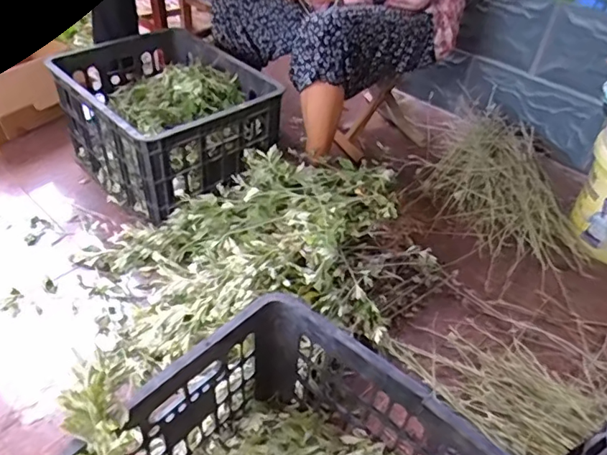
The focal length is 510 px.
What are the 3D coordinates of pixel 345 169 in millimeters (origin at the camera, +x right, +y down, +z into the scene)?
(103, -141, 1255)

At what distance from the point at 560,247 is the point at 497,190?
0.23 metres

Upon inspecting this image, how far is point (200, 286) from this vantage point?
947 mm

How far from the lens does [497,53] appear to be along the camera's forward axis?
1.62m

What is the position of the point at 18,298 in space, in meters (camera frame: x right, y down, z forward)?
(-0.557, 0.140, 1.006)

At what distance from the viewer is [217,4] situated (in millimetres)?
1447

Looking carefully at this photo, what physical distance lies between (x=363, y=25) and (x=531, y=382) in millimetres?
766

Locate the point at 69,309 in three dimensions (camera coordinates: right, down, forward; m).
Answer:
(-0.457, 0.160, 1.004)

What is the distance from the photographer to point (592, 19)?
136.5 cm

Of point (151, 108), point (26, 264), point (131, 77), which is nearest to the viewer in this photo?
point (26, 264)

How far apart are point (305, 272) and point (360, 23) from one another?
534 mm

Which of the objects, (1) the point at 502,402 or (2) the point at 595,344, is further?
(2) the point at 595,344

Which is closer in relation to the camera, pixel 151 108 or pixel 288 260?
pixel 288 260

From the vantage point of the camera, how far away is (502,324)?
1.03 meters

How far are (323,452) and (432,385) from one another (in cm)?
29.2

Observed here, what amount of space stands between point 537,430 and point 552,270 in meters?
0.45

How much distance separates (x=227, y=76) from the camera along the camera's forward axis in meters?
1.36

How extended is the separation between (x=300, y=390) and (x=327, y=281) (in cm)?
21.6

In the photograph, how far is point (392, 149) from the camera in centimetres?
160.0

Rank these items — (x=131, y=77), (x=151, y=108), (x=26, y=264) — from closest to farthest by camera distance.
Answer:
(x=26, y=264)
(x=151, y=108)
(x=131, y=77)

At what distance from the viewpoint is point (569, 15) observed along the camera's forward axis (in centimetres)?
143.5

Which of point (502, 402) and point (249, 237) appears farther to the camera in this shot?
point (249, 237)

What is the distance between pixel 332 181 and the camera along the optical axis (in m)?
1.20
